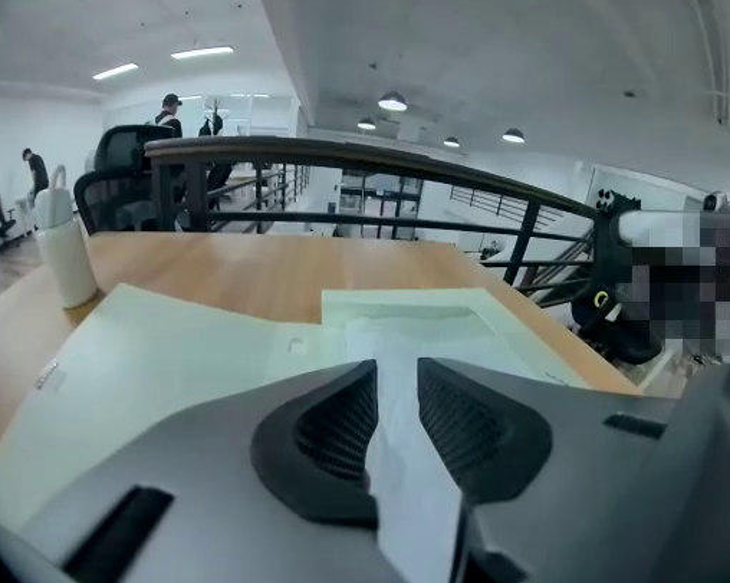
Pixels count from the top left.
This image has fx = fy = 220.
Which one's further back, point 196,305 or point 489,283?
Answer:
point 489,283
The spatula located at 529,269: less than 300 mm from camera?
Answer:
No spatula in view, so I can't say.
